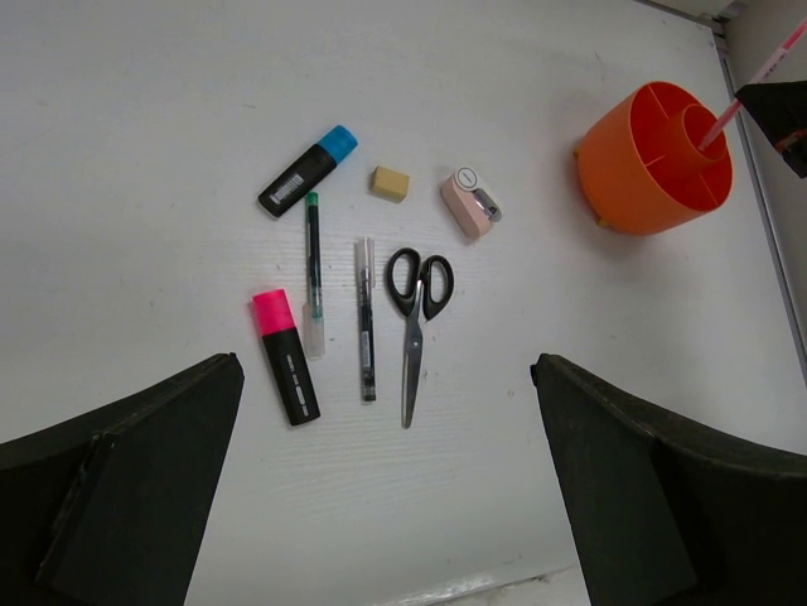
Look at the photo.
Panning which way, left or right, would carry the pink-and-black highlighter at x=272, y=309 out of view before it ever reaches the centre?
Right
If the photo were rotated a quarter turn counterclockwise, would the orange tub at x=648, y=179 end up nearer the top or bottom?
Top
